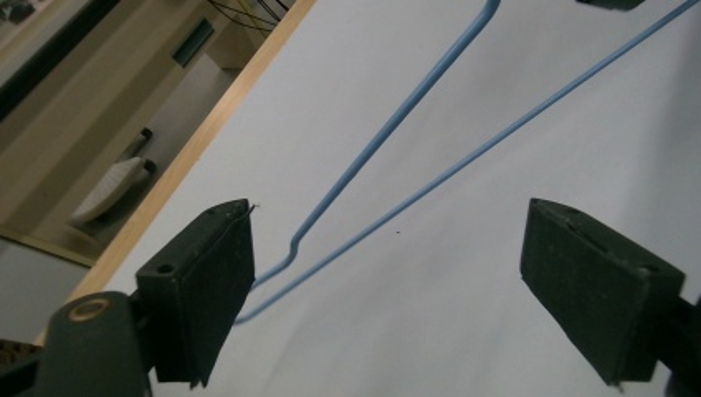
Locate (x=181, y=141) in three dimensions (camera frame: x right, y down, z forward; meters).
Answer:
(-0.817, -0.274, 1.719)

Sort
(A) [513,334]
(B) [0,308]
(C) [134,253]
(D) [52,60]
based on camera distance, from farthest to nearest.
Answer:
(B) [0,308] → (D) [52,60] → (C) [134,253] → (A) [513,334]

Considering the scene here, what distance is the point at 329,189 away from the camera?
1.021 ft

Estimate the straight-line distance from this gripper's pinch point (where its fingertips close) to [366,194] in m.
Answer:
0.18

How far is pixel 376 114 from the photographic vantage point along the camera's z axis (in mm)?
334

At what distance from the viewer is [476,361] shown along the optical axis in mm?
195

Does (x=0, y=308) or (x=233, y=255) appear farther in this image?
(x=0, y=308)

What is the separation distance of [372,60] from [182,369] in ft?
1.20

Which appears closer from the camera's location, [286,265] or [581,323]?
[581,323]

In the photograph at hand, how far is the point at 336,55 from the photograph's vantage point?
418 mm

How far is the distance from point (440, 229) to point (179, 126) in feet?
6.13

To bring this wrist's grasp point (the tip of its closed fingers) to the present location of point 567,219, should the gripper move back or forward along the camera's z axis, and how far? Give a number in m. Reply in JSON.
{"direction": "back", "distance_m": 0.033}

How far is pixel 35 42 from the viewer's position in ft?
3.06

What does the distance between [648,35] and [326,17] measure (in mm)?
358

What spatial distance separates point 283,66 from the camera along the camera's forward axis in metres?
0.46

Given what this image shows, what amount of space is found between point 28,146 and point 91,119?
18.7 cm

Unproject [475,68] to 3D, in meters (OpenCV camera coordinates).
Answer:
(0.106, -0.111, 0.306)

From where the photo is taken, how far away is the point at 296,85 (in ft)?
1.40

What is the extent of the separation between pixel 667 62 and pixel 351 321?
0.27m

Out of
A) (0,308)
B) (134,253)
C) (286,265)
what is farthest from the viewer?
(0,308)

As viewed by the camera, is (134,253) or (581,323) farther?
(134,253)

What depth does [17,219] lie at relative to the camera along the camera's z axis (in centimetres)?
107.6

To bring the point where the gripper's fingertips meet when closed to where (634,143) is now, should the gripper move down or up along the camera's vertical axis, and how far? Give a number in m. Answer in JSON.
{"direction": "up", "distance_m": 0.041}

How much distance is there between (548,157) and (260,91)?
13.68 inches

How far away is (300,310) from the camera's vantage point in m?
0.26

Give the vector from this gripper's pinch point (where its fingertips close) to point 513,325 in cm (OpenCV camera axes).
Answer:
(7.9, 6.2, 8.2)

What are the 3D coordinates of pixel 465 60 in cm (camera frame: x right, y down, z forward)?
(10.1, -12.3, 31.7)
